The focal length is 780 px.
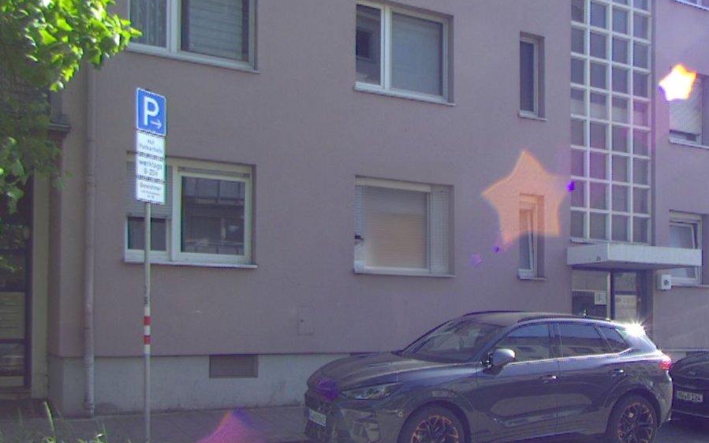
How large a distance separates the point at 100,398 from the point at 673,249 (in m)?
9.86

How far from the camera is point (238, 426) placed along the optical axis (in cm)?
940

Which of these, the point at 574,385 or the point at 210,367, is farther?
the point at 210,367

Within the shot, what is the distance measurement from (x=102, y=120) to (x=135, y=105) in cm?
215

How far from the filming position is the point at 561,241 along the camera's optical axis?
45.3 feet

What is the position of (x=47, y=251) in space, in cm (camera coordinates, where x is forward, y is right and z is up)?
(1101, -418, -42)

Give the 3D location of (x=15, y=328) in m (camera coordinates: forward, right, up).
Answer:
(12.48, -5.27, -1.62)

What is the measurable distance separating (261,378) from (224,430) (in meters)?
2.37

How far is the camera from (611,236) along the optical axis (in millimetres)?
13014

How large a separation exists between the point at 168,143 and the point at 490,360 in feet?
18.4

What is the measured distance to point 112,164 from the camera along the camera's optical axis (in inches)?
423

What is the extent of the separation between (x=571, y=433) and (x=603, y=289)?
224 inches

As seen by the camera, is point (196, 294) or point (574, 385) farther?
point (196, 294)

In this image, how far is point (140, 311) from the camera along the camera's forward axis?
868 cm

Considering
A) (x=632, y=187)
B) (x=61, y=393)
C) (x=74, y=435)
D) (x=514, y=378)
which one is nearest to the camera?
(x=514, y=378)

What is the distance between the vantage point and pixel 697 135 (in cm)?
1592

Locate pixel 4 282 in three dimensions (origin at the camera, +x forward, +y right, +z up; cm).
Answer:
(1252, -542, -95)

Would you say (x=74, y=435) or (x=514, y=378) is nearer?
(x=514, y=378)

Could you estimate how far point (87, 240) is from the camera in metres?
10.5

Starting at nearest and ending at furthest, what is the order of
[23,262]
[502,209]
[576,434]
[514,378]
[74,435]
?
[514,378] < [74,435] < [576,434] < [23,262] < [502,209]

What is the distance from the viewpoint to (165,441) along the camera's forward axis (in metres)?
8.44

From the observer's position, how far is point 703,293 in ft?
50.6

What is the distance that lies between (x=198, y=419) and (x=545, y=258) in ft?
22.7
